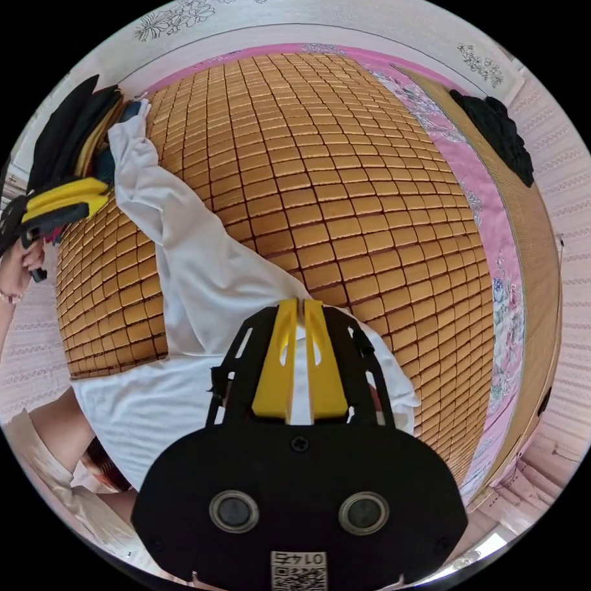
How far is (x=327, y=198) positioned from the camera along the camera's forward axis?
170 mm

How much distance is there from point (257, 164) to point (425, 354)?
29.2 centimetres

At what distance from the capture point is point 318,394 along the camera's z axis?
6.2 cm

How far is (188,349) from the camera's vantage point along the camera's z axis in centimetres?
14.7

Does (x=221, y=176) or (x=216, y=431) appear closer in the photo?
(x=216, y=431)

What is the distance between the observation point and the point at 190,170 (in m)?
0.167

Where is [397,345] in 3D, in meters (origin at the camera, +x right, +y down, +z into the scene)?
(0.108, 0.052, 0.168)

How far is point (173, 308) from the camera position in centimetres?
14.9

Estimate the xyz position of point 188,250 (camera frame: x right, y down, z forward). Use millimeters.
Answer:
(-96, -41, 143)

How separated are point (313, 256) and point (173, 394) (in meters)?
0.204

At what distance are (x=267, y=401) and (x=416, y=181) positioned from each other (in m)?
0.284

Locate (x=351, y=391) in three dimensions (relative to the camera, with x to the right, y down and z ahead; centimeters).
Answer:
(2.1, 3.7, 6.2)

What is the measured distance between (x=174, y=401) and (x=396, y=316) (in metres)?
0.253

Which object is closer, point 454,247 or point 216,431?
point 216,431

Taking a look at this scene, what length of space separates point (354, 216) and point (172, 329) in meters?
0.214

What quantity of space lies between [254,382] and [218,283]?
103mm

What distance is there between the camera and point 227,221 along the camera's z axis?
0.165m

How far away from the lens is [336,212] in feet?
0.559

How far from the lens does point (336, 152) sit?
0.174 metres

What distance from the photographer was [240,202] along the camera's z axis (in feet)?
0.548

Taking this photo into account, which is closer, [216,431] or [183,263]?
[216,431]
